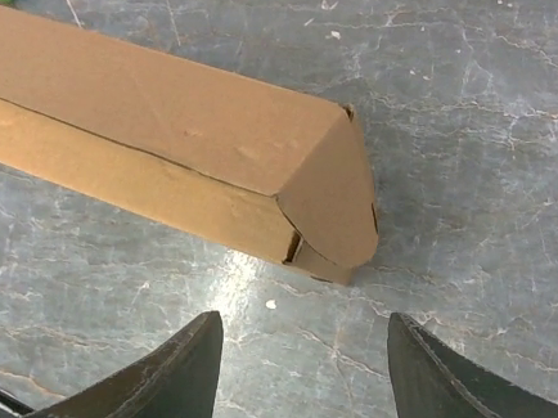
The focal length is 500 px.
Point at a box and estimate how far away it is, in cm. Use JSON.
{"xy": [253, 166], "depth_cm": 14.5}
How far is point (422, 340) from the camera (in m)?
0.118
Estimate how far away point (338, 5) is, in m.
0.371
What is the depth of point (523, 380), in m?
0.325
